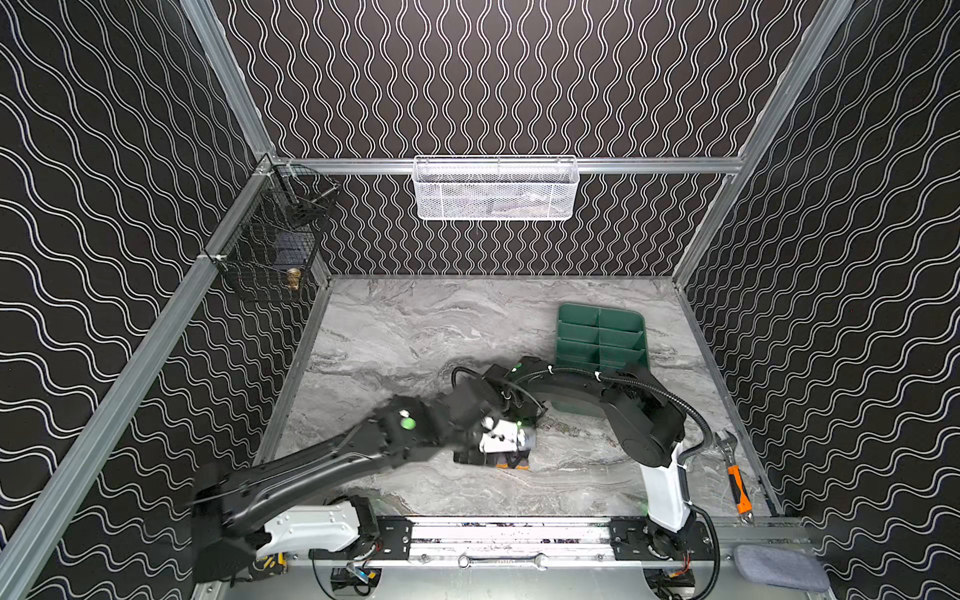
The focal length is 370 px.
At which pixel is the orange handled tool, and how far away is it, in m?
(736, 481), 0.822 m
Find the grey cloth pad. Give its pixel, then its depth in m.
(773, 566), 0.705 m
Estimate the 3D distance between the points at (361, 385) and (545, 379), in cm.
54.2
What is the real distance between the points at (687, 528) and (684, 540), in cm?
2.0
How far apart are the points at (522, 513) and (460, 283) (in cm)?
69.7
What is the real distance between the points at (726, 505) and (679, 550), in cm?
23.5
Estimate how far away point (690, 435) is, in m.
0.902
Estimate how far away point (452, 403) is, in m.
0.527
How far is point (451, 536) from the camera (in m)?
0.773
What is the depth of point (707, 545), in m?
0.749
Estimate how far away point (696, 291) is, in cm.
118.8
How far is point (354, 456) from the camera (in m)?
0.453
